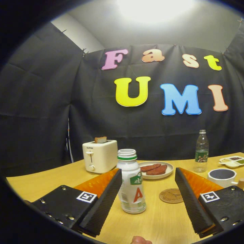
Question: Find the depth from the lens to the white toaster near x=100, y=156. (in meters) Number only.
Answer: 0.457

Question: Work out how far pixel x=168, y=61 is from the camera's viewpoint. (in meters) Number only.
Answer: 0.826

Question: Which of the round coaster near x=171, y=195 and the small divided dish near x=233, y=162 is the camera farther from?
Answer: small divided dish

